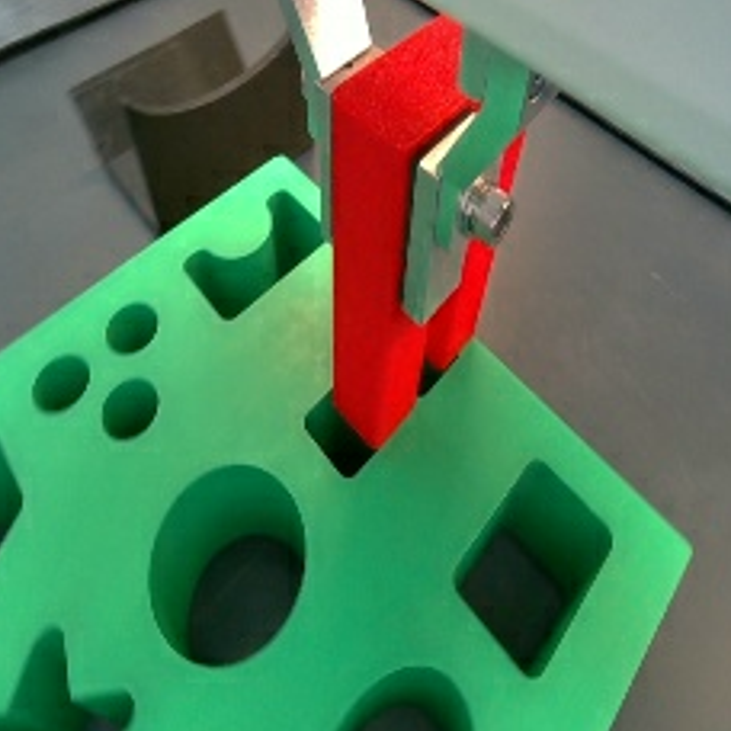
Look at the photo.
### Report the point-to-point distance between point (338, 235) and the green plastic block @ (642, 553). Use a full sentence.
The distance of point (338, 235) from the green plastic block @ (642, 553) is about 13.4 cm.

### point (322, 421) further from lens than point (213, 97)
Nope.

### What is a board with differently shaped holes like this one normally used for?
It is used for matching pieces to the holes that fit their shapes.

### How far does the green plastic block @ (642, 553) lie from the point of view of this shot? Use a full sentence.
From where the picture was taken, the green plastic block @ (642, 553) is about 17.6 cm away.

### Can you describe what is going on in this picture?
A metal gripper is holding a red piece at an opening in a green board that has holes of many shapes. A dark piece with a curved cutout stands on the gray surface behind the board.

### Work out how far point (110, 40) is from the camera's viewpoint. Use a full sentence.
Relative to the camera, point (110, 40) sits at a depth of 41.2 cm.

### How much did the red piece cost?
Can't tell from the photo.

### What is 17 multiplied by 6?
102

